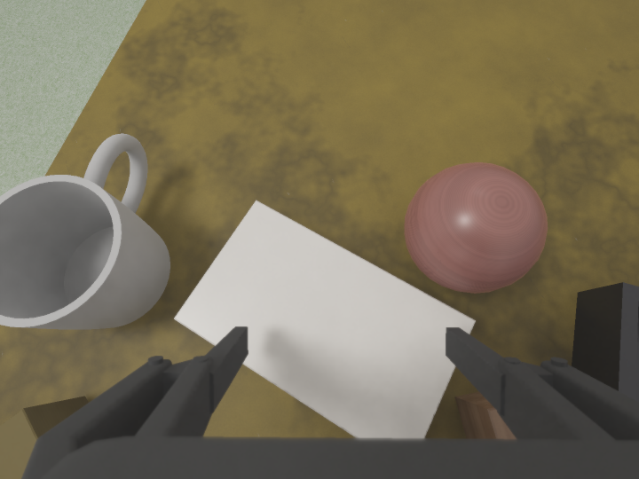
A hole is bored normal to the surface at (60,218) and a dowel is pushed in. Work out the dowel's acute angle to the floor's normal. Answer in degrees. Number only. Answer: 87
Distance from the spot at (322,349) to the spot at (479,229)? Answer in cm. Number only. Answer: 10
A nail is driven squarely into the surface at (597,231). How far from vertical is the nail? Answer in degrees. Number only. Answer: 0
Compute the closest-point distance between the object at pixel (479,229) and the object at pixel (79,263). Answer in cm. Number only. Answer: 14
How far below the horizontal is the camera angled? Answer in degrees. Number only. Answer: 72
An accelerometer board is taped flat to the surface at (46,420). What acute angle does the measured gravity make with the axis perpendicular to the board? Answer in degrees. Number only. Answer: 90
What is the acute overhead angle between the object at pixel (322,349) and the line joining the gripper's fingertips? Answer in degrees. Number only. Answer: 30
